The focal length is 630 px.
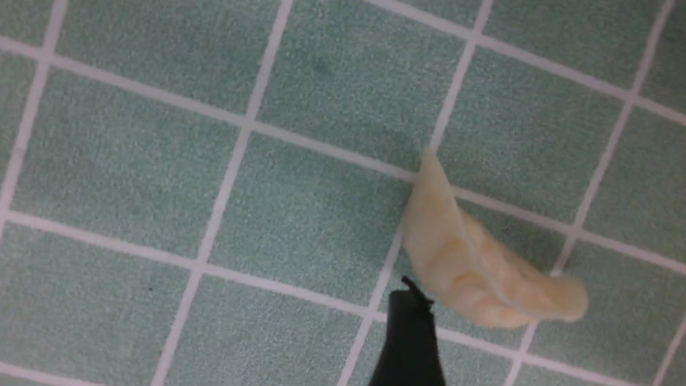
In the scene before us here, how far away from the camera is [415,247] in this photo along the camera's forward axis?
0.175m

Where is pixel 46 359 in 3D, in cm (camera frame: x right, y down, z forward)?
(-7.8, 4.4, 16.6)

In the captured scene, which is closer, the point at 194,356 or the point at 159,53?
the point at 159,53

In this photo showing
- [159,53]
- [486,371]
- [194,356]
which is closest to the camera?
[159,53]

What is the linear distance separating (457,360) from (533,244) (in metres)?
0.042

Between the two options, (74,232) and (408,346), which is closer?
(408,346)

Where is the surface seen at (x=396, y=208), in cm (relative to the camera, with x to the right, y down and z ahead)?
(1.5, 0.4, 17.6)

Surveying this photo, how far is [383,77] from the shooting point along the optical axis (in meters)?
0.167

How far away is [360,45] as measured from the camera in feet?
0.537

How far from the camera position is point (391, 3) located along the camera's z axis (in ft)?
0.535

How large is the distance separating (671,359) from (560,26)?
117mm

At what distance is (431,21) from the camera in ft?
0.545

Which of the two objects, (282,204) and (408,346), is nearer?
(408,346)

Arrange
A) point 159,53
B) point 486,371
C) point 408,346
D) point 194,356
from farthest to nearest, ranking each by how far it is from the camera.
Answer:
point 486,371 → point 194,356 → point 159,53 → point 408,346

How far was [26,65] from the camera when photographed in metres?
0.148

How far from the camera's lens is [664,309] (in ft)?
0.671

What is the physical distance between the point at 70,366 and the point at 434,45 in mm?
129

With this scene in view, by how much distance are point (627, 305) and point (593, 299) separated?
1.3 centimetres

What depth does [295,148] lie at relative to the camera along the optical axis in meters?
0.166

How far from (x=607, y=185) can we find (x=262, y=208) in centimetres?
10.3

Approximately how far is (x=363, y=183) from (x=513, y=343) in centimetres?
7.1

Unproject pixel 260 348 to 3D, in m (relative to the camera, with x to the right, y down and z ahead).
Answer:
(-0.023, 0.044, 0.178)

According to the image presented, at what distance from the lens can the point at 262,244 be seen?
6.72 inches
